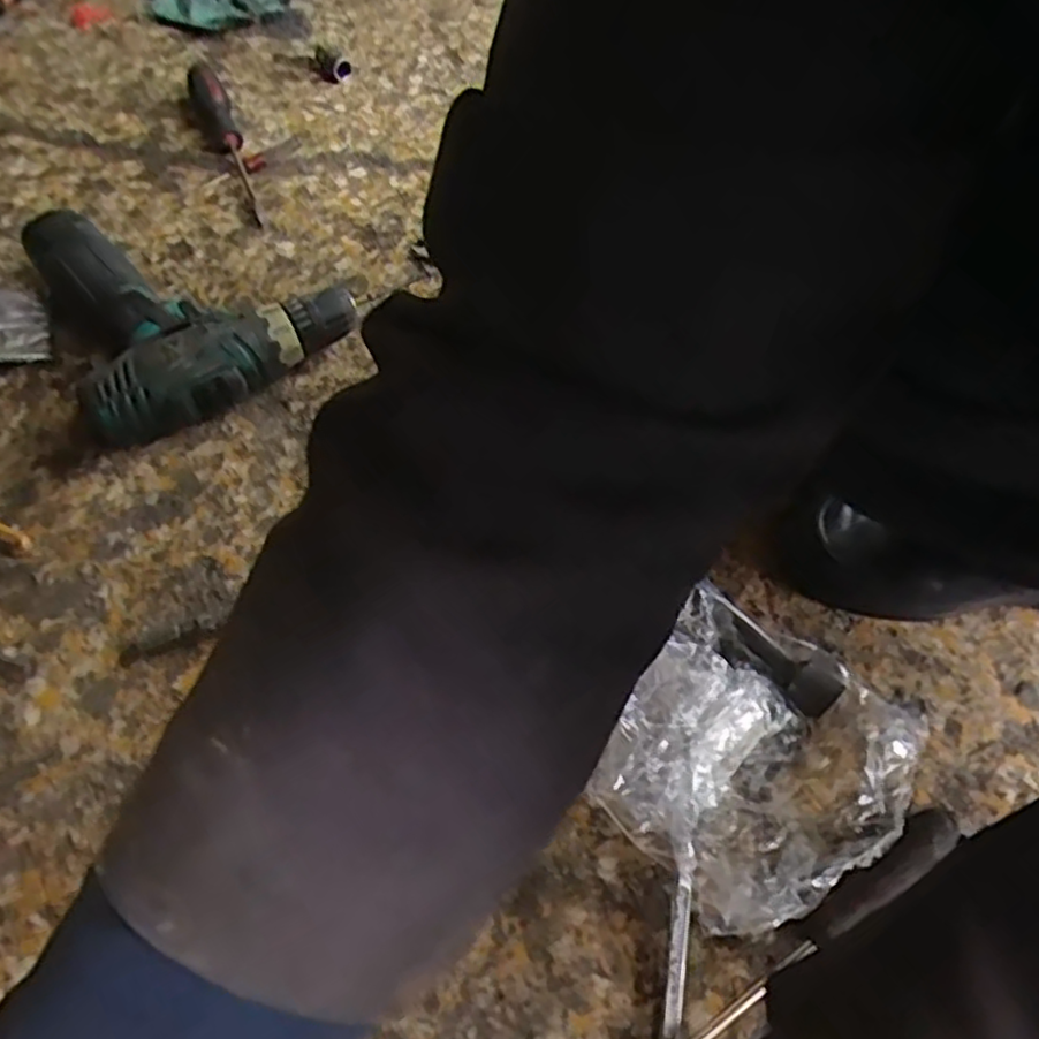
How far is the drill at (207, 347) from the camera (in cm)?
56.1
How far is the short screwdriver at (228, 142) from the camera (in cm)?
66.9
